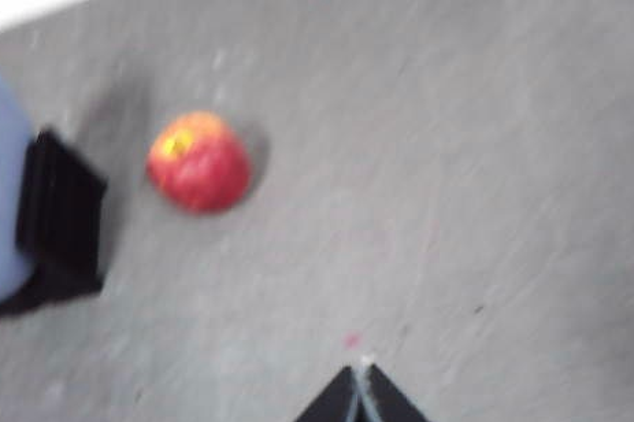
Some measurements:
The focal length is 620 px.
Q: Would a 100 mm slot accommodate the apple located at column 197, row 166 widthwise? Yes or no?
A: Yes
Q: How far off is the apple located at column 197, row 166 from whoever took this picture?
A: 45.7 cm
